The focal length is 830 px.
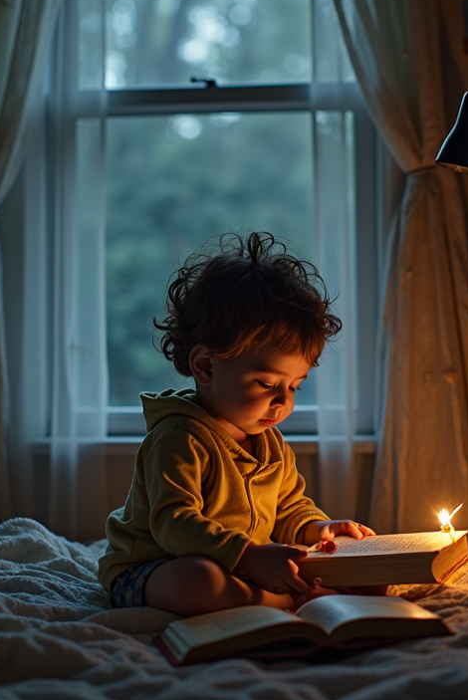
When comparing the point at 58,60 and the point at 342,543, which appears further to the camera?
the point at 58,60

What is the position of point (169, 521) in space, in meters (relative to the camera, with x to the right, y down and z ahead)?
(-0.11, 0.30, 1.44)

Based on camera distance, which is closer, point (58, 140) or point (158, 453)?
point (158, 453)

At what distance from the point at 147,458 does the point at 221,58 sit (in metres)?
1.48

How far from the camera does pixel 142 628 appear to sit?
4.59 feet

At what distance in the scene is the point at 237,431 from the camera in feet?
5.45

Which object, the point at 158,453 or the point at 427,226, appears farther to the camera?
the point at 427,226

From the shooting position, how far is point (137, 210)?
2.64 meters

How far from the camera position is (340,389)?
235 cm

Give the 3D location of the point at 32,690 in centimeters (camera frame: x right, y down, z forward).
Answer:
(-26, 44, 110)

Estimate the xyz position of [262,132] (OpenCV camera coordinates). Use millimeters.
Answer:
(89, -678, 2552)

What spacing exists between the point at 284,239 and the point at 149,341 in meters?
0.55

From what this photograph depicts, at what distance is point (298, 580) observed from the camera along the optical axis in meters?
1.35

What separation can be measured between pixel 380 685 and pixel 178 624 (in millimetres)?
374

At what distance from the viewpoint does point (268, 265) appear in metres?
1.72

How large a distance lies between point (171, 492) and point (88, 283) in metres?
1.13

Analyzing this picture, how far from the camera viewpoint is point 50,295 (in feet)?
8.41

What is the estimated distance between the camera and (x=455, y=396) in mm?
2207

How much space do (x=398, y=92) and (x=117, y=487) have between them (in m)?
1.40

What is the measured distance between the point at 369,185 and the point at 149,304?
80 centimetres

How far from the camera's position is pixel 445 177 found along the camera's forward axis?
2.27 m
